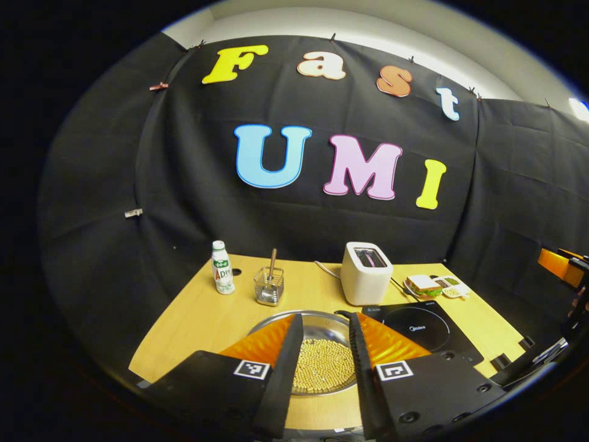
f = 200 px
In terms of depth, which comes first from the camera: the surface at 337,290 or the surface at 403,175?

the surface at 337,290

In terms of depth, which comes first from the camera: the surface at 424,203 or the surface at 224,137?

the surface at 224,137

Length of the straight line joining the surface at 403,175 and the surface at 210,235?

approximately 38.9 inches

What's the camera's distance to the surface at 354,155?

approximately 32.3 inches

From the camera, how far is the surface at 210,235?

approximately 33.5 inches

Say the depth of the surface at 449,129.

approximately 29.9 inches

